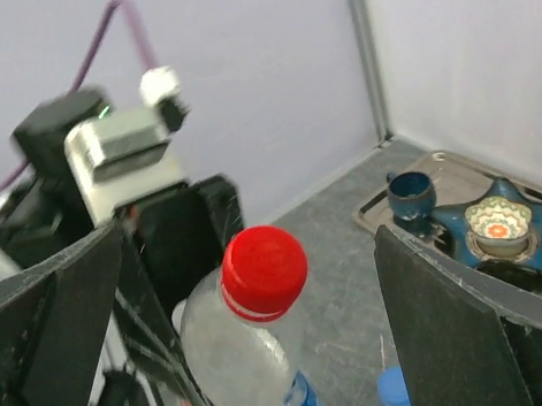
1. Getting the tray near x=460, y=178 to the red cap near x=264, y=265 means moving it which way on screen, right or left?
left
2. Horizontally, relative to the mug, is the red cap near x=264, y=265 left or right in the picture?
left
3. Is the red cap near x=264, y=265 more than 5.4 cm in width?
no
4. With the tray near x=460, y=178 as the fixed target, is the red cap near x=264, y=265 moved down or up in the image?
up
